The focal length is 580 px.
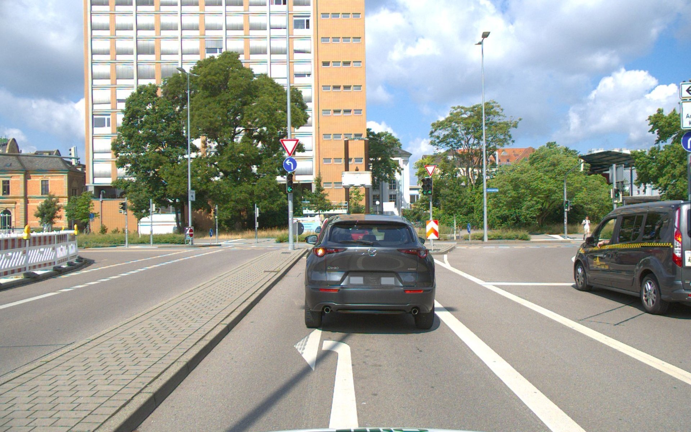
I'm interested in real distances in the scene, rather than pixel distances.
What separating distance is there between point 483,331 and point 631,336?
6.27 feet

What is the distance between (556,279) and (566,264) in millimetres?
5334

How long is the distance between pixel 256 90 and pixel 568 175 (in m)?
34.9

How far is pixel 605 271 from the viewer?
11621 millimetres

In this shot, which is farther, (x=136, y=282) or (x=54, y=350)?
(x=136, y=282)

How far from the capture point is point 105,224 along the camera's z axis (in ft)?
254

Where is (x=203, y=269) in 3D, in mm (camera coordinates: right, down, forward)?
(-4390, 1599, 17253)

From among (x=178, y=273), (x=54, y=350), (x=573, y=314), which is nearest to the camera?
(x=54, y=350)

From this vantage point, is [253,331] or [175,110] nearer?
[253,331]

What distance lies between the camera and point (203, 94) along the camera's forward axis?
63.7m

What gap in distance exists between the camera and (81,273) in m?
17.6

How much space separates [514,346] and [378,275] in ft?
6.03

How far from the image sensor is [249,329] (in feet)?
25.9

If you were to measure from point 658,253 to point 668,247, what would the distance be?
231 mm

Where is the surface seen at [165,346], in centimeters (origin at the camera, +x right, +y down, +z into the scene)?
(-202, 138, 629)

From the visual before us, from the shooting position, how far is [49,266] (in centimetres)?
1708

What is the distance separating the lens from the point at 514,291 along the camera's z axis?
12.2 m

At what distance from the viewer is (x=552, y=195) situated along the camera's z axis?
5241cm

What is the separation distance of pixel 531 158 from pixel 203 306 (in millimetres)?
52214

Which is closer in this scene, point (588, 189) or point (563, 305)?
point (563, 305)

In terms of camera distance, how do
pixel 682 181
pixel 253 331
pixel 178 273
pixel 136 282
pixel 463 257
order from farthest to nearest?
pixel 682 181 → pixel 463 257 → pixel 178 273 → pixel 136 282 → pixel 253 331

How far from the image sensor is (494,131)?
75875 millimetres

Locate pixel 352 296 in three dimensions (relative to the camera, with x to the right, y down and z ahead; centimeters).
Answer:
(2, 99, 720)
